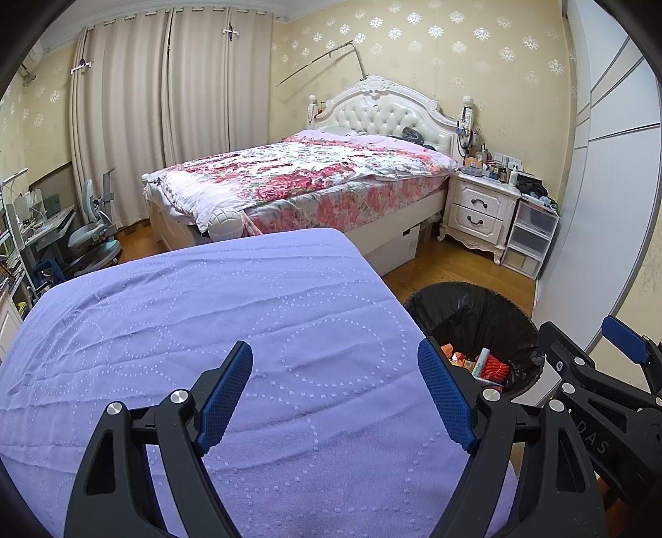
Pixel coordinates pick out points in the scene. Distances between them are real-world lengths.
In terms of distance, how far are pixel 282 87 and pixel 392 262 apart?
2965 mm

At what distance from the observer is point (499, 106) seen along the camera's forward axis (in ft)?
4.541

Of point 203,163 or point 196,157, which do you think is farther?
point 196,157

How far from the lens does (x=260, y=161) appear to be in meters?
1.264

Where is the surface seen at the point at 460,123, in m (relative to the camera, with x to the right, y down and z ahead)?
(1.038, -1.267, 1.616)

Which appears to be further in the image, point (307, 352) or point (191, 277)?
point (191, 277)

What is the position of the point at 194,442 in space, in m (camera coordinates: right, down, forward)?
(-0.040, 0.047, 0.053)

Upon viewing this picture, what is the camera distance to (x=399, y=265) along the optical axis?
1.564 metres

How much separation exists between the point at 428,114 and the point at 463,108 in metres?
0.333

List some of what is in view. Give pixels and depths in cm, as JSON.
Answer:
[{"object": "trash bin", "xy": [472, 306], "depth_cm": 45.9}, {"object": "lilac tablecloth", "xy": [232, 331], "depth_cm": 26.9}]

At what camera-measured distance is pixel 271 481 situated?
141 millimetres

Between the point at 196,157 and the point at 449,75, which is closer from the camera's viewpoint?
the point at 449,75

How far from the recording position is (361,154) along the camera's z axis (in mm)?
1502

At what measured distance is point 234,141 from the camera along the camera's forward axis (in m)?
2.645

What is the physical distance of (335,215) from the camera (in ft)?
3.040

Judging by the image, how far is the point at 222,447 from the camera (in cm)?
15.9

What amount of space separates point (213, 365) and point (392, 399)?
17.8 centimetres

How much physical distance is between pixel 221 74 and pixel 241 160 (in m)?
1.956
